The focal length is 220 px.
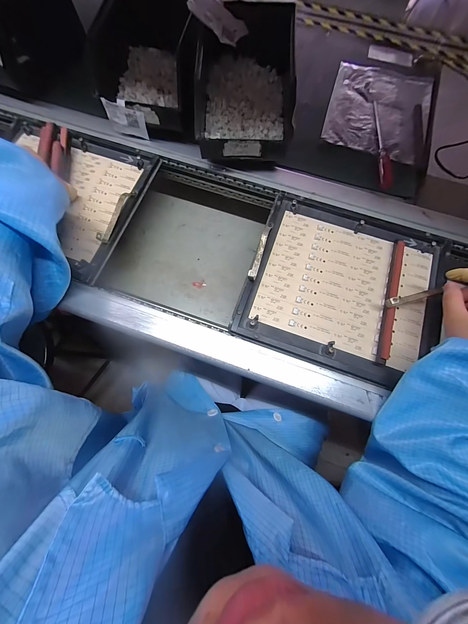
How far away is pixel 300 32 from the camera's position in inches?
19.94

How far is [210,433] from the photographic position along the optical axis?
12.70 inches

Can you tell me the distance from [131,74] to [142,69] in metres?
0.024

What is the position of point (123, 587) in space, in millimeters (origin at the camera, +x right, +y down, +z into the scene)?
(-64, 158, 129)

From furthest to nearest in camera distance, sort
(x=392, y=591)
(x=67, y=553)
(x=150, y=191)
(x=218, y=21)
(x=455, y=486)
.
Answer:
1. (x=150, y=191)
2. (x=218, y=21)
3. (x=455, y=486)
4. (x=392, y=591)
5. (x=67, y=553)

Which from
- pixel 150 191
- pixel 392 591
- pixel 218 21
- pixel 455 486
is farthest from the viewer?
pixel 150 191

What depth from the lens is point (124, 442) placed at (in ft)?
0.835

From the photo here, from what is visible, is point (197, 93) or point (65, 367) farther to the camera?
point (65, 367)

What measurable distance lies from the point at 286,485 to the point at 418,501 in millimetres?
158

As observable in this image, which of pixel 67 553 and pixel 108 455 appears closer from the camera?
pixel 67 553

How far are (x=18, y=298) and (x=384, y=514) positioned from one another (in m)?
0.462

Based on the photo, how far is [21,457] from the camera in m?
0.175

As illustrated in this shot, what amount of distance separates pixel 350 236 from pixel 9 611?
0.502 m

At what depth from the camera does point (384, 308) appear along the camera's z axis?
34.6cm

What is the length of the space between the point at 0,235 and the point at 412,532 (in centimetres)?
52.8

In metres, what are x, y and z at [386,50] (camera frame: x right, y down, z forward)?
(0.357, -0.611, 0.524)

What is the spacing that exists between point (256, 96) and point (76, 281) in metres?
0.452

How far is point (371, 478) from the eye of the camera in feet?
0.992

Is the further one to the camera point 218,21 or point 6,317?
point 218,21

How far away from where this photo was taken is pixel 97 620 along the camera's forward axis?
4.55 inches

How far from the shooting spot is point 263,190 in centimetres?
41.9

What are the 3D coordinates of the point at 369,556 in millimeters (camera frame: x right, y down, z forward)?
(128, 231, 212)

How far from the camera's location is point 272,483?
10.47 inches
